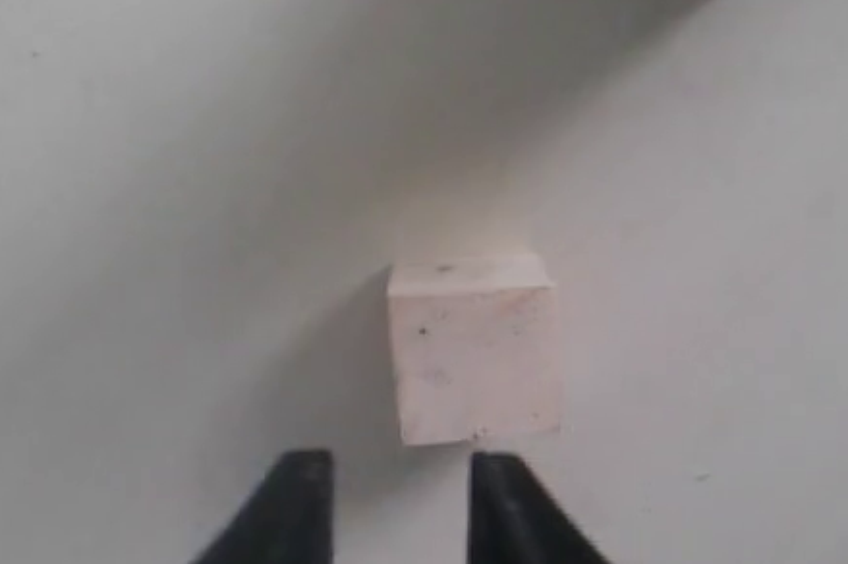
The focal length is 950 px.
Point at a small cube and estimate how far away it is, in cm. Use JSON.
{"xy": [476, 348], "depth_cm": 22.8}
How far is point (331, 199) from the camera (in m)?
0.261
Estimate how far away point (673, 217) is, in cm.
25.9
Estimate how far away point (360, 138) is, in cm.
25.7
